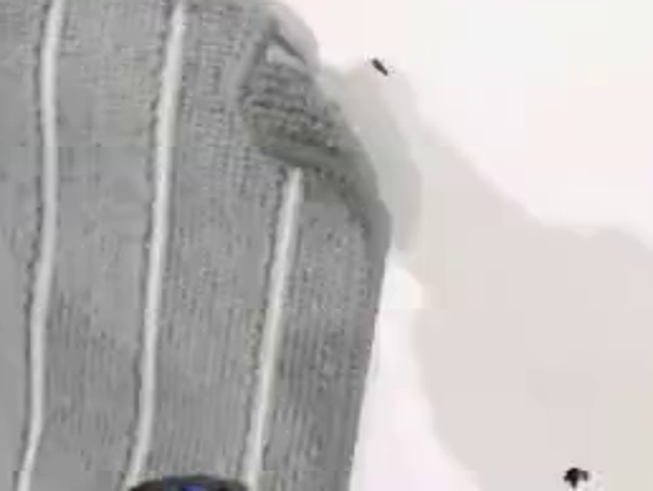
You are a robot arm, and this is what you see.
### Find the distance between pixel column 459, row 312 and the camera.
Looks like 181 millimeters.

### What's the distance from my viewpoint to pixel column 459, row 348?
The camera is 182 millimeters from pixel column 459, row 348.

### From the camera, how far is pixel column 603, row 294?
171 millimeters from the camera.

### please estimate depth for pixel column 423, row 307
About 184 millimeters from the camera.

